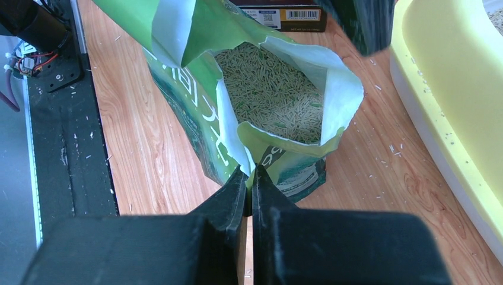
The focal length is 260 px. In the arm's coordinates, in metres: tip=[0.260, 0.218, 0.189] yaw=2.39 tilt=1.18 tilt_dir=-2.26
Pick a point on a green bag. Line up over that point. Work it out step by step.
Green bag: at (241, 146)
Spot straight below the gripper: (238, 171)
Error right in the image ≈ 0.009 m
Error up in the image ≈ 0.005 m
Image right, in the arm's axes = (cos(yaw), sin(yaw)) = (cos(2.39), sin(2.39)) = (-0.731, 0.683)
Image up, in the arm's axes = (-sin(yaw), cos(yaw)) = (-0.683, -0.731)
Move = error right × image right + error up × image up = 0.009 × (-0.731, 0.683) + 0.005 × (-0.683, -0.731) = (-0.010, 0.002) m
New position = tip + move = (0.260, 0.218) + (-0.010, 0.002) = (0.250, 0.220) m
Distance to move = √((-0.010)² + 0.002²) = 0.010 m
Lined up before the move (within 0.02 m)? 0.010 < 0.02, so yes
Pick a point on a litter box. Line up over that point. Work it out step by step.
Litter box: at (446, 48)
Spot straight below the gripper: (238, 171)
Error right in the image ≈ 0.156 m
Error up in the image ≈ 0.102 m
Image right, in the arm's axes = (cos(yaw), sin(yaw)) = (cos(2.39), sin(2.39)) = (-0.731, 0.683)
Image up, in the arm's axes = (-sin(yaw), cos(yaw)) = (-0.683, -0.731)
Move = error right × image right + error up × image up = 0.156 × (-0.731, 0.683) + 0.102 × (-0.683, -0.731) = (-0.184, 0.032) m
New position = tip + move = (0.260, 0.218) + (-0.184, 0.032) = (0.076, 0.250) m
Distance to move = √((-0.184)² + 0.032²) = 0.187 m
Lined up before the move (within 0.02 m)? 0.187 ≥ 0.02, so no
